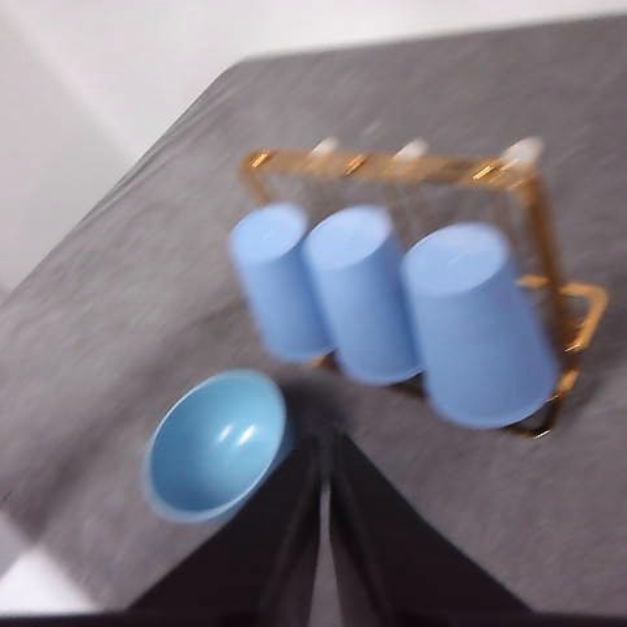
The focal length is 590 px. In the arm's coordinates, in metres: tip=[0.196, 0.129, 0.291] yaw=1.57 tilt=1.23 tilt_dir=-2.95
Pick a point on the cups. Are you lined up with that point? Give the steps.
Cups: pixel (474, 342)
Where the gripper would land, going straight down: below the picture
Gap right in the picture ≈ 0.016 m
Gap up in the picture ≈ 0.155 m
Picture right, in the arm's axes = (cos(yaw), sin(yaw)) = (cos(1.57), sin(1.57)) = (0.001, 1.000)
Picture up, in the arm's axes = (-sin(yaw), cos(yaw)) = (-1.000, 0.001)
Move = gap right × picture right + gap up × picture up = 0.016 × (0.001, 1.000) + 0.155 × (-1.000, 0.001) = (-0.155, 0.016) m
Target = tip + move = (0.196, 0.129) + (-0.155, 0.016) = (0.041, 0.145) m
Length of the move = √((-0.155)² + 0.016²) = 0.156 m
Lined up (within 0.02 m)? 0.156 ≥ 0.02, so no
